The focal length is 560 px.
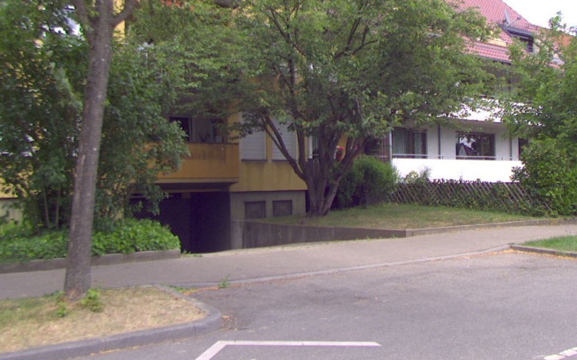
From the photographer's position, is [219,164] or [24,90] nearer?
[24,90]

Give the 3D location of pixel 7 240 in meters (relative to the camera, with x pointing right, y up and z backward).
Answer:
(-4.41, -0.92, -9.30)

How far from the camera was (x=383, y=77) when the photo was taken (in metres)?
14.9

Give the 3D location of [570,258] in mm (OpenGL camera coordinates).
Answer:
(5117, -1383, -9828)

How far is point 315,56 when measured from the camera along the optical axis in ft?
42.7

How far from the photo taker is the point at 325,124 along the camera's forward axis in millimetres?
14169

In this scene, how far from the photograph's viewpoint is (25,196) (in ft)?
33.4

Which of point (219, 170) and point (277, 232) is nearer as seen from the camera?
point (277, 232)

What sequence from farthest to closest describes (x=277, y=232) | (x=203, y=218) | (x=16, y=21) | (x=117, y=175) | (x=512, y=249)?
(x=203, y=218) > (x=277, y=232) > (x=512, y=249) > (x=117, y=175) > (x=16, y=21)

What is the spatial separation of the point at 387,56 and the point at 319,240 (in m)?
4.50

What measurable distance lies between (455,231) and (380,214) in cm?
292

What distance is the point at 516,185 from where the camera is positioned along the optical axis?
17016 millimetres

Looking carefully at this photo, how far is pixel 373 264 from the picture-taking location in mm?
9435

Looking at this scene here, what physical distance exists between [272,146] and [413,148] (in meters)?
10.5

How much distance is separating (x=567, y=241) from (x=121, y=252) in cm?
846

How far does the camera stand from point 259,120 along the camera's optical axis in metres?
15.2

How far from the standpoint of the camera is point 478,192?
1819cm

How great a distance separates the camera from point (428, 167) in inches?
812

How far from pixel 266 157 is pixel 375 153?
234 inches

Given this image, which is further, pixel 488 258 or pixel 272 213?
pixel 272 213

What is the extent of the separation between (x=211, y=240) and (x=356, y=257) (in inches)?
391

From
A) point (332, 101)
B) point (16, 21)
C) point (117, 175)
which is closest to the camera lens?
point (16, 21)

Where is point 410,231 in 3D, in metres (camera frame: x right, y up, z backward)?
(2.80, -1.13, -12.68)
